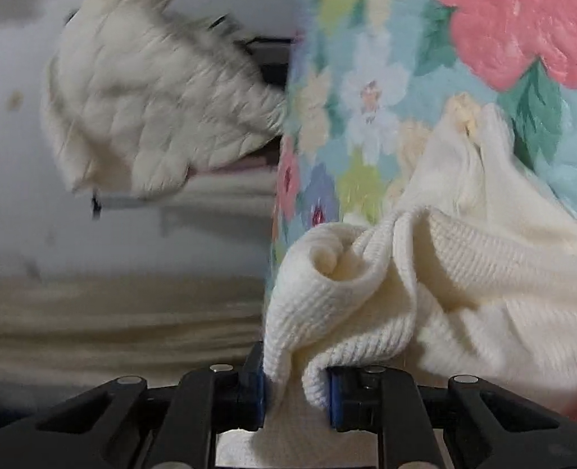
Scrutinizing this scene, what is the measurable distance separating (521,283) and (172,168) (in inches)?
39.51

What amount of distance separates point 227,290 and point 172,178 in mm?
761

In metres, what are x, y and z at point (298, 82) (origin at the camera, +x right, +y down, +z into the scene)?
(0.016, -0.242, 0.635)

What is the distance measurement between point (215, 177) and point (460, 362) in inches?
40.47

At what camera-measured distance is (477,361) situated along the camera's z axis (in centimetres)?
10.3

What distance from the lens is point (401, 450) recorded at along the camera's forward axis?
2.34 inches

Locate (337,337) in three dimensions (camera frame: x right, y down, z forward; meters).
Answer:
(0.013, 0.026, 0.103)

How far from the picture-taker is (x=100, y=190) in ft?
3.145

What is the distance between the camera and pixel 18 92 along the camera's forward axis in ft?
3.746

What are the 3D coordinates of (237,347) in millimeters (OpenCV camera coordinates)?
(-184, 410, 1465)

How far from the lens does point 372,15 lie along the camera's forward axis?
342mm

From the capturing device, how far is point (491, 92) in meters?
0.192

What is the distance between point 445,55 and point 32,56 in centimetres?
134.2

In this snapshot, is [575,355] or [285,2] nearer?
[575,355]

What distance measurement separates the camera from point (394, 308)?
0.106m

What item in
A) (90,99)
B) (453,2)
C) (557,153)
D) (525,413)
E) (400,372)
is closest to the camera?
(525,413)

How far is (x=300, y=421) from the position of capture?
0.110 m

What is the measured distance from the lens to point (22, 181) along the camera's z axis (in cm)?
135.9

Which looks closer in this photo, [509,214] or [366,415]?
[366,415]

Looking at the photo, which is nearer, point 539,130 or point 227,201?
point 539,130

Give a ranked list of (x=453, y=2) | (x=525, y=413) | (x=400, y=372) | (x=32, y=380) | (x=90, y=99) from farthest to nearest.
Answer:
(x=32, y=380), (x=90, y=99), (x=453, y=2), (x=400, y=372), (x=525, y=413)

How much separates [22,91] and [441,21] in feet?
4.594

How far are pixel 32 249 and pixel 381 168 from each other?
169.7cm
